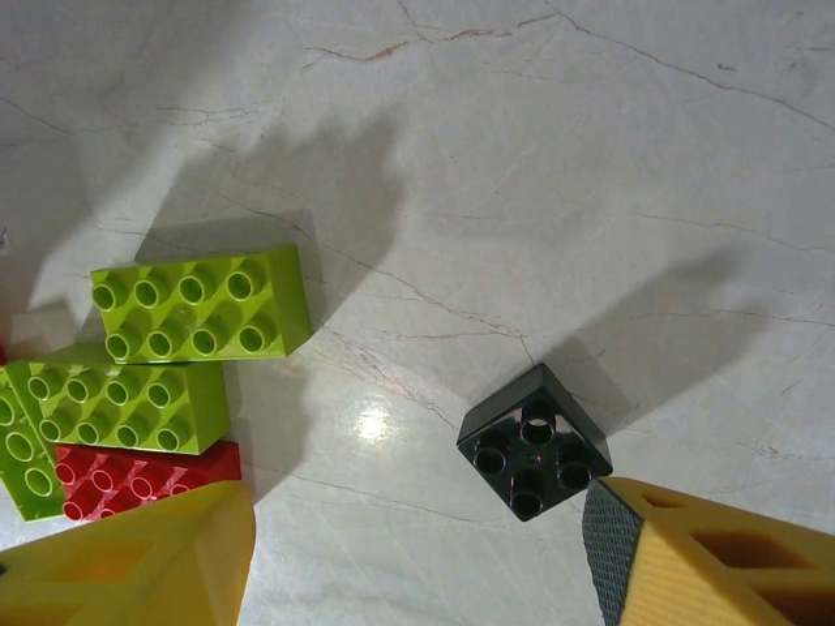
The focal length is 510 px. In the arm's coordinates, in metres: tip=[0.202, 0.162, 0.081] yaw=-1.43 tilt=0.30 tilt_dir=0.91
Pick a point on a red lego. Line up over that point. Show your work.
Red lego: at (108, 481)
Where the gripper would land: (467, 372)
Gap right in the image ≈ -0.127 m
Gap up in the image ≈ -0.044 m
Image right, in the arm's axes = (cos(yaw), sin(yaw)) = (cos(-1.43), sin(-1.43)) = (0.140, -0.990)
Image up, in the arm's axes = (-sin(yaw), cos(yaw)) = (0.990, 0.140)
Move = gap right · image right + gap up · image up = -0.127 · (0.140, -0.990) + (-0.044) · (0.990, 0.140) = (-0.061, 0.120) m
Goal = tip + move = (0.202, 0.162) + (-0.061, 0.120) = (0.141, 0.282) m
Distance to move = √((-0.061)² + 0.120²) = 0.135 m
Lined up before moving (within 0.02 m)? 0.135 ≥ 0.02, so no
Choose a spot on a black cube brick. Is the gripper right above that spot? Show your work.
Black cube brick: at (529, 437)
Where the gripper would land: (467, 372)
Gap right in the image ≈ 0.019 m
Gap up in the image ≈ -0.009 m
Image right, in the arm's axes = (cos(yaw), sin(yaw)) = (cos(-1.43), sin(-1.43)) = (0.140, -0.990)
Image up, in the arm's axes = (-sin(yaw), cos(yaw)) = (0.990, 0.140)
Move = gap right · image right + gap up · image up = 0.019 · (0.140, -0.990) + (-0.009) · (0.990, 0.140) = (-0.006, -0.020) m
Goal = tip + move = (0.202, 0.162) + (-0.006, -0.020) = (0.196, 0.142) m
Distance to move = √((-0.006)² + (-0.020)²) = 0.021 m
Lined up (within 0.02 m)? 0.021 ≥ 0.02, so no
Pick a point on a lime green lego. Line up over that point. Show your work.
Lime green lego: at (218, 307)
Where the gripper would land: (467, 372)
Gap right in the image ≈ -0.072 m
Gap up in the image ≈ 0.023 m
Image right, in the arm's axes = (cos(yaw), sin(yaw)) = (cos(-1.43), sin(-1.43)) = (0.140, -0.990)
Image up, in the arm's axes = (-sin(yaw), cos(yaw)) = (0.990, 0.140)
Move = gap right · image right + gap up · image up = -0.072 · (0.140, -0.990) + 0.023 · (0.990, 0.140) = (0.013, 0.074) m
Goal = tip + move = (0.202, 0.162) + (0.013, 0.074) = (0.215, 0.236) m
Distance to move = √(0.013² + 0.074²) = 0.075 m
Lined up before moving (within 0.02 m)? 0.075 ≥ 0.02, so no
